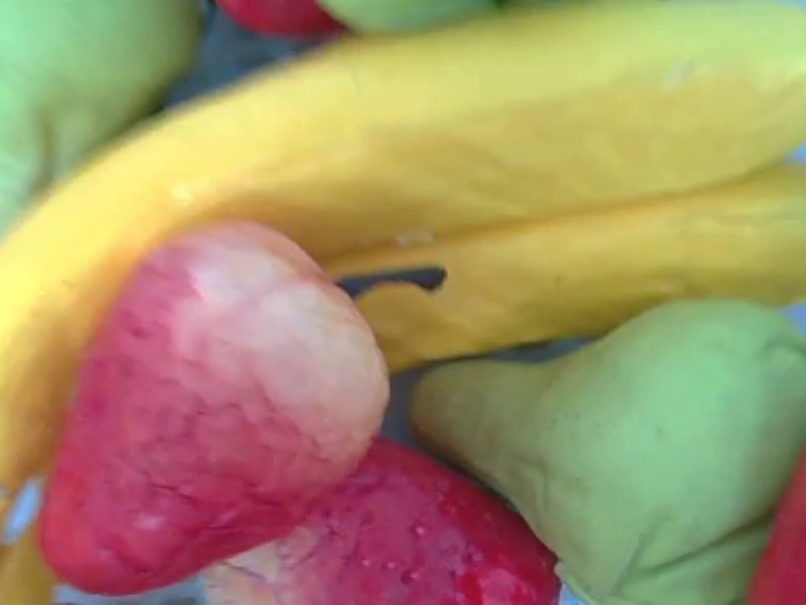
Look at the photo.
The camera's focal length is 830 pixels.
[request] If x runs from the photo's left edge rightward, is the green pear near [643, 463]'s x minus the red strawberry near [208, 400]'s x negative?
[reply] no
[request] If the green pear near [643, 463] were moved halfway toward the red strawberry near [208, 400], would it then be left of the red strawberry near [208, 400] in the camera's view?
[reply] no
